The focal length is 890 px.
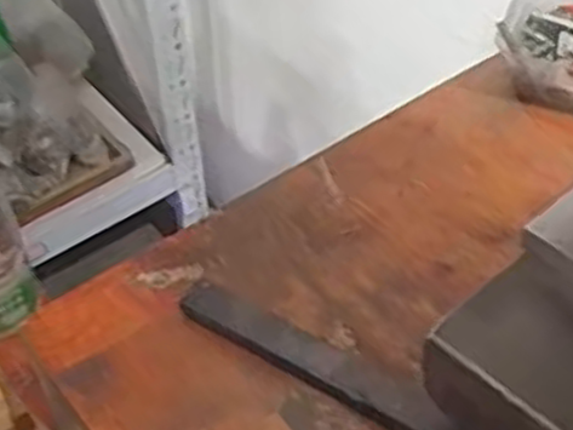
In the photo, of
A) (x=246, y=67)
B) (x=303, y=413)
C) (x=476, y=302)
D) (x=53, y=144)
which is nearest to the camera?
(x=476, y=302)

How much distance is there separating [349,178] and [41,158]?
793 millimetres

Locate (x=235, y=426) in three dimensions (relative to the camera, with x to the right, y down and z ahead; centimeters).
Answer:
(-2.3, 9.6, 40.3)

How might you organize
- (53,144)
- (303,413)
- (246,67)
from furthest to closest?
(53,144), (246,67), (303,413)

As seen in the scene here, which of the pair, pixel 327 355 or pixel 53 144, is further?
pixel 53 144

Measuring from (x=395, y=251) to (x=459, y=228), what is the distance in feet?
0.141

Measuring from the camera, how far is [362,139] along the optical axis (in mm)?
538

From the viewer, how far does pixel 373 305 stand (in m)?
0.456

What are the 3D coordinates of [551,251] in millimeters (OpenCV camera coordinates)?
(103, 14, 349)

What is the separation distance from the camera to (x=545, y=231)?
35.3 centimetres

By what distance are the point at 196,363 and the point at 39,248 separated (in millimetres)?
786

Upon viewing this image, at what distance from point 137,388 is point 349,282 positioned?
122 mm

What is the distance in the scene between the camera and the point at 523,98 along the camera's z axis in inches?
21.95

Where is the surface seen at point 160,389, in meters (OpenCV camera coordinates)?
(-0.059, 0.082, 0.416)

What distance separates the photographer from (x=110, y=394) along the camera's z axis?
0.417 meters

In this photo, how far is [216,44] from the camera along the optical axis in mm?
1107

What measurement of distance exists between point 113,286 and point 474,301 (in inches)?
8.26

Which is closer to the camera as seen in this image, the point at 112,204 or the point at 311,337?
the point at 311,337

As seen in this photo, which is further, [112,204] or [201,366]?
[112,204]

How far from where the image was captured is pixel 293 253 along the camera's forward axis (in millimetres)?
475

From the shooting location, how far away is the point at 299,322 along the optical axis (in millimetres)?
445

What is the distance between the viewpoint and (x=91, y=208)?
1212mm
